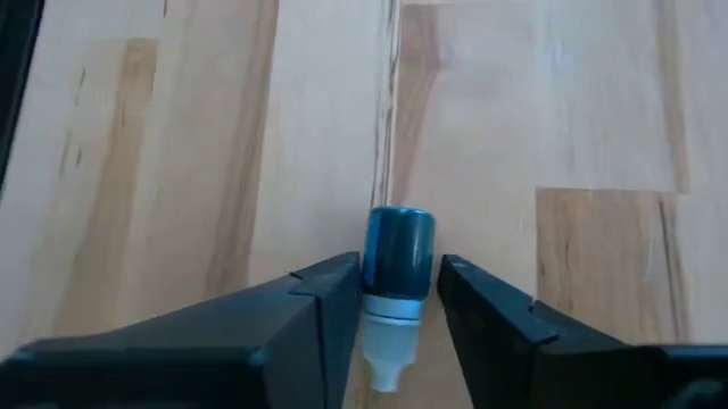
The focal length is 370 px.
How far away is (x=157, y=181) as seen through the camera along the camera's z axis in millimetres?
107

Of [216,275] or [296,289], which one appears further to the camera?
[216,275]

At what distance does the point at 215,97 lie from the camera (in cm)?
10.9

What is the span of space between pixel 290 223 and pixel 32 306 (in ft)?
0.263

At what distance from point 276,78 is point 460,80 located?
0.174 feet

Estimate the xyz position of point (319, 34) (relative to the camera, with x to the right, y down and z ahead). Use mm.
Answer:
(-16, -51, 109)

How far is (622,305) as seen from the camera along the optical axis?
91mm

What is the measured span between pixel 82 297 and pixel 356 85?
0.328 feet

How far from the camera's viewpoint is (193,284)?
102 millimetres

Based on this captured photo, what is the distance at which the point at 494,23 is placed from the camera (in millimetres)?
104

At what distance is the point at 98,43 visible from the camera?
0.378 feet

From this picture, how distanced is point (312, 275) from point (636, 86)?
3.88 inches

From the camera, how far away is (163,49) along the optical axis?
0.113 metres

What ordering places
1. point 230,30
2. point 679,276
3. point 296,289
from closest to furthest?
point 296,289 → point 679,276 → point 230,30

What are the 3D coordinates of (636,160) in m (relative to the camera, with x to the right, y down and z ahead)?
(0.070, -0.012, 0.096)

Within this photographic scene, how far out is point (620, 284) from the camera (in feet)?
0.301
